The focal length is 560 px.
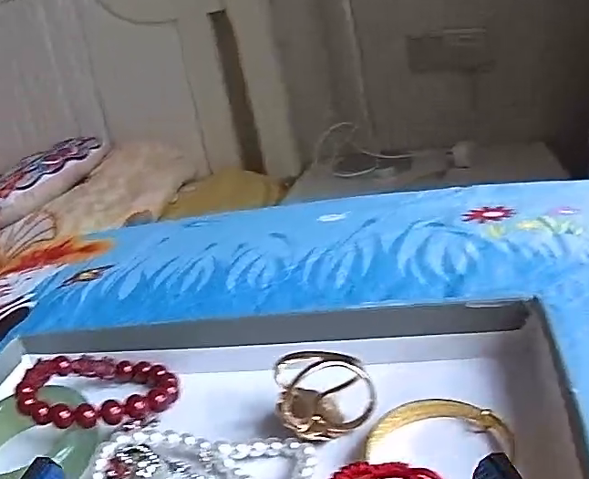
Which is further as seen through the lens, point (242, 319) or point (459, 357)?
point (242, 319)

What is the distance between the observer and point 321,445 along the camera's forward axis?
0.725ft

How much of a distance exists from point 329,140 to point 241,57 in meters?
0.251

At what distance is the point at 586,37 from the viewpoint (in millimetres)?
981

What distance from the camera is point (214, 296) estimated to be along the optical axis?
372mm

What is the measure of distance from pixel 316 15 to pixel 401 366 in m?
0.995

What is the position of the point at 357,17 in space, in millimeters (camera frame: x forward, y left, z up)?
(1084, -130, 455)

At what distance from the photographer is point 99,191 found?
1026mm

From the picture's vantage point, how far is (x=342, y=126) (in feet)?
3.778

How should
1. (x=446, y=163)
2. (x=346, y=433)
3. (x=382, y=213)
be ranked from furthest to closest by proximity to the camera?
(x=446, y=163), (x=382, y=213), (x=346, y=433)

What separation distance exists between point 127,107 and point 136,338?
105.7 centimetres

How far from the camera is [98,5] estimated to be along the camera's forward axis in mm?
1150

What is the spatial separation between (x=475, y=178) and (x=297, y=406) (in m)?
0.787

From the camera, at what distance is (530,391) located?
21.7cm

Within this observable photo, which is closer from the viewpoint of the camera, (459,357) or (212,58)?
(459,357)

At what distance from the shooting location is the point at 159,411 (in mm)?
246

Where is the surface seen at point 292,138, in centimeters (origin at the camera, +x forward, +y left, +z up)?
(118.5, 0.4, 21.6)
